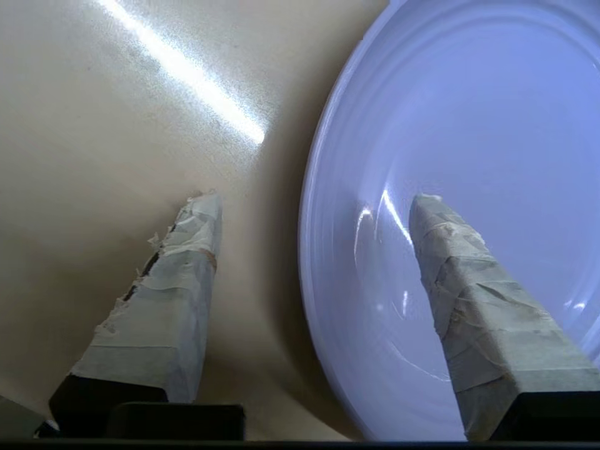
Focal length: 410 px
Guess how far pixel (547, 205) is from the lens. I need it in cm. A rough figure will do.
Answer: 18 cm
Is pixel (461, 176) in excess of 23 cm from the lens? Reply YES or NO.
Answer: NO
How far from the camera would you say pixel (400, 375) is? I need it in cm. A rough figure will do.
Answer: 14 cm
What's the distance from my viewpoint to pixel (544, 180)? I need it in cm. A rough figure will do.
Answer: 17 cm
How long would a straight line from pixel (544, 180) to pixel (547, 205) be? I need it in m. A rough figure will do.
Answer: 0.01 m
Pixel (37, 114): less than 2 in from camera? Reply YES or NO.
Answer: NO
